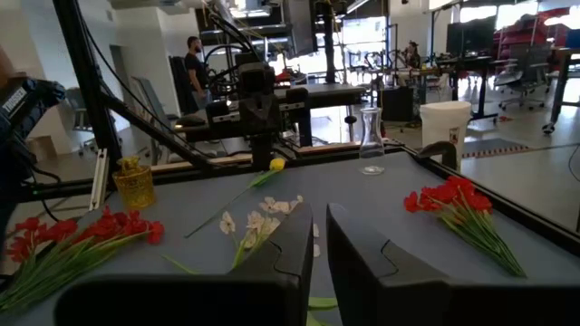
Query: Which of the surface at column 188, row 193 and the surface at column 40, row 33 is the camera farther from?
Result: The surface at column 40, row 33.
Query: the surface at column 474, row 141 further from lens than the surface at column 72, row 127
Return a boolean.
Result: False
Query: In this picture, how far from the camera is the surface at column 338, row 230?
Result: Approx. 8.8 centimeters.
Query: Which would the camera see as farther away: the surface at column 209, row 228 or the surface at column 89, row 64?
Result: The surface at column 89, row 64.
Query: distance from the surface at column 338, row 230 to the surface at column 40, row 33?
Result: Approx. 603.9 centimeters.
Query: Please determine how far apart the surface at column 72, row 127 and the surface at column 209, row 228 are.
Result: Approx. 562.0 centimeters.
